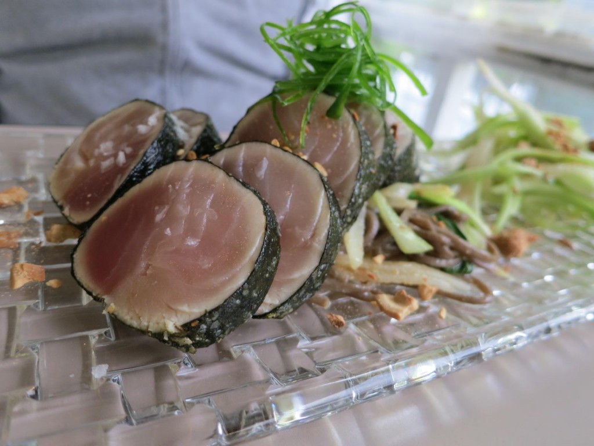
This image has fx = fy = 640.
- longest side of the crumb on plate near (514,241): 17 millimeters
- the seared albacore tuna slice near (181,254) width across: 48 millimeters
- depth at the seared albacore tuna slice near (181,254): 148 millimeters
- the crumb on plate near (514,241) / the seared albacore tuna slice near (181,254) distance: 141 millimeters
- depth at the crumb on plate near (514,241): 238 millimeters
